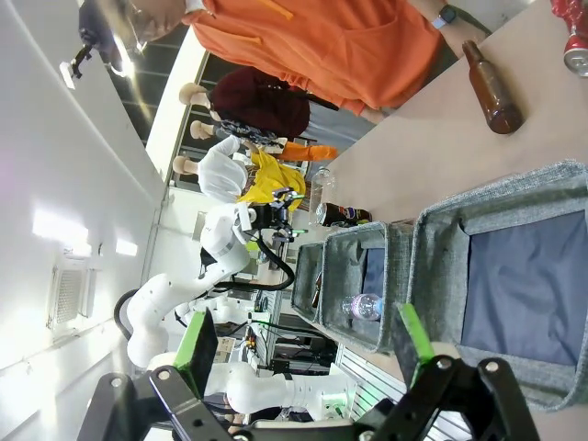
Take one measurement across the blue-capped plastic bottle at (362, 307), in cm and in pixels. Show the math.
Physical span ≈ 5.1 cm
Edge pixels: (362, 294), (362, 319)
Span in pixels = 319 − 294 = 25 px
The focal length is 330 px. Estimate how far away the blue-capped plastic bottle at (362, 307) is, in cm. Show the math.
Depth = focal length × physical span / span in pixels = 330 × 5.1 / 25 = 67.3 cm
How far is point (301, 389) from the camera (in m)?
0.978
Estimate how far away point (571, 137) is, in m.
0.279
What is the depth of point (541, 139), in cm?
32.9
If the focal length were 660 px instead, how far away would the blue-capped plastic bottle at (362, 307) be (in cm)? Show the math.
Depth = focal length × physical span / span in pixels = 660 × 5.1 / 25 = 134.6 cm
